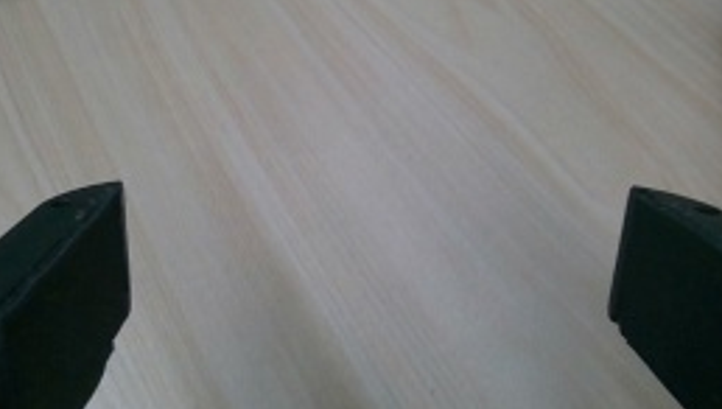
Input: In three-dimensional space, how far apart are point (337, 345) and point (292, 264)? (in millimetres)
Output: Roughly 27 millimetres
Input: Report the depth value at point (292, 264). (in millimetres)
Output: Roughly 178 millimetres
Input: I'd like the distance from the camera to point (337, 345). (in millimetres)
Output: Roughly 167 millimetres
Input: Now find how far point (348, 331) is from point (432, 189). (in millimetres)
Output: Roughly 53 millimetres
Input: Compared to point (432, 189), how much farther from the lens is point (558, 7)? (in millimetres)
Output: Roughly 44 millimetres
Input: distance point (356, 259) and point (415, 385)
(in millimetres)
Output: Roughly 39 millimetres
